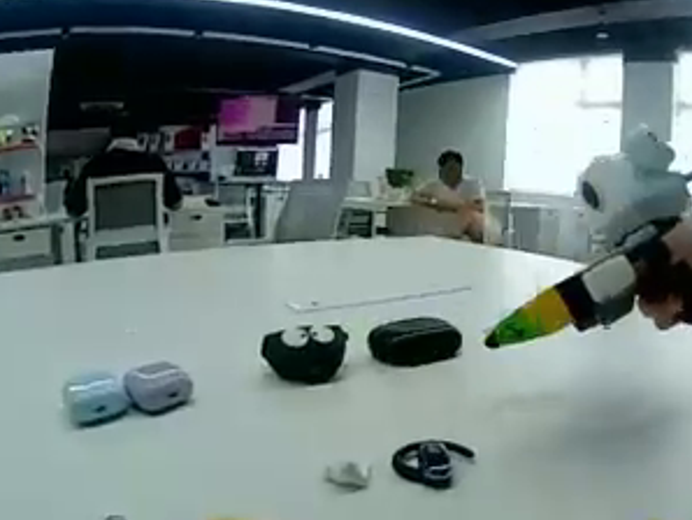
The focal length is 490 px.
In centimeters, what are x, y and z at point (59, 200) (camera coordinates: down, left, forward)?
(-50.9, 233.8, 346.5)

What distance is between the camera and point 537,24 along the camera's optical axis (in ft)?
14.128

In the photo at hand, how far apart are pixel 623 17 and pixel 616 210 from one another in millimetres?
4519

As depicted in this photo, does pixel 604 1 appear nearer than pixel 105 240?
No

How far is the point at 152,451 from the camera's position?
27.6cm

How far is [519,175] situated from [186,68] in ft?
14.211

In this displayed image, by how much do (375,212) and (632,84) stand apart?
298.8 centimetres

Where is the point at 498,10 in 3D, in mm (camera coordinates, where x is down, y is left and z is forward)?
(-2402, -1328, 4069)

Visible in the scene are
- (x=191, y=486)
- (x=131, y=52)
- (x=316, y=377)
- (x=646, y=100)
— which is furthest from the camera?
(x=131, y=52)

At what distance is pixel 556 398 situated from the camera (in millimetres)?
345

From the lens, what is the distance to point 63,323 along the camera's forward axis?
532 millimetres

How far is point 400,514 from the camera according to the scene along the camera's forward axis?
0.724 feet

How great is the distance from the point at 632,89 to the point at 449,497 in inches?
205.25

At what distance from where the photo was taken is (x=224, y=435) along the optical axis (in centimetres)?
30.0

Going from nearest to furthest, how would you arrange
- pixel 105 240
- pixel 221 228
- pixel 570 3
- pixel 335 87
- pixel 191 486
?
pixel 191 486 < pixel 105 240 < pixel 221 228 < pixel 570 3 < pixel 335 87

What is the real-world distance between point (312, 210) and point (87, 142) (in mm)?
4011

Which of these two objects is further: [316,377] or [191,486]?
[316,377]

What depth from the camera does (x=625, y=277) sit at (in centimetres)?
27.1

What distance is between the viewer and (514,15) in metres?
4.104

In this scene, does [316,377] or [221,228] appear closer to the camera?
[316,377]

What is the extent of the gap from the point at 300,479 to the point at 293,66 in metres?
6.528

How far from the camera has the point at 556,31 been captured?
4401 mm

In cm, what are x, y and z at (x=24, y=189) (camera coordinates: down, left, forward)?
(-55.3, 238.1, 301.0)
